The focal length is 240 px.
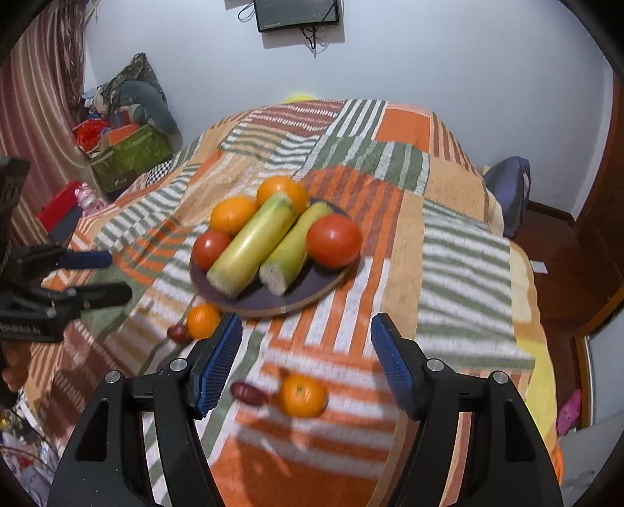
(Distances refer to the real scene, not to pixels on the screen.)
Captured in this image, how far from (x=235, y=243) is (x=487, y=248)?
0.950ft

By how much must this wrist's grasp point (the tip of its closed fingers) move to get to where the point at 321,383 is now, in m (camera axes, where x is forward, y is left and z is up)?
(0.039, -0.012, -0.060)

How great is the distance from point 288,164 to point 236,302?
295 millimetres

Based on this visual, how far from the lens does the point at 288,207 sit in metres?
0.235

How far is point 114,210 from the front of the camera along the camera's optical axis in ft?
1.217

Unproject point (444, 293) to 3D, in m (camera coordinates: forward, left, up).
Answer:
(0.199, -0.132, -0.033)

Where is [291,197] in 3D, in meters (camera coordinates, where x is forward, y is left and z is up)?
(0.263, 0.015, 0.068)

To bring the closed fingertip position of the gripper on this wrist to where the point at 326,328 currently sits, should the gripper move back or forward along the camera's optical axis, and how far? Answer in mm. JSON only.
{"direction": "forward", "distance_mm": 67}

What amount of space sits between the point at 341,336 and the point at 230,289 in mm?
105

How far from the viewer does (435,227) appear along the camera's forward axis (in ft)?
0.851

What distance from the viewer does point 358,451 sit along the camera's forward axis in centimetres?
12.5

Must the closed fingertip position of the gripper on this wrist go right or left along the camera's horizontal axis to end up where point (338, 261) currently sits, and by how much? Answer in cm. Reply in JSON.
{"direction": "right", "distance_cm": 2.8}

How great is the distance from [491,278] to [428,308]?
0.347 ft

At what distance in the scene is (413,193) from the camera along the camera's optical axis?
347mm

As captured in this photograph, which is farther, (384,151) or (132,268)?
(384,151)

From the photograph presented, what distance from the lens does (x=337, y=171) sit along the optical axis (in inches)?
13.93

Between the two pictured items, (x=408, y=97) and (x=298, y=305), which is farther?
(x=408, y=97)

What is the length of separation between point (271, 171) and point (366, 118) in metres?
0.268

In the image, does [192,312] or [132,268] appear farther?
[132,268]

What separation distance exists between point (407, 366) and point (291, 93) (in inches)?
53.46

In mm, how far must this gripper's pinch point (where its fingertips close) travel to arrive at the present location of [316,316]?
78

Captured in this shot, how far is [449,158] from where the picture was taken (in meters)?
0.381

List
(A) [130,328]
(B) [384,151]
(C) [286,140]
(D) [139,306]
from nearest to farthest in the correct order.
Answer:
(A) [130,328] < (D) [139,306] < (B) [384,151] < (C) [286,140]

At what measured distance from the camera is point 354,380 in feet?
0.549

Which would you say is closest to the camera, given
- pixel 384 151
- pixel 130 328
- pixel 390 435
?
pixel 390 435

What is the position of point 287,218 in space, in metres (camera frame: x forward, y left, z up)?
(0.235, 0.017, 0.040)

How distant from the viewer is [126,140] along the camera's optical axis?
103.2cm
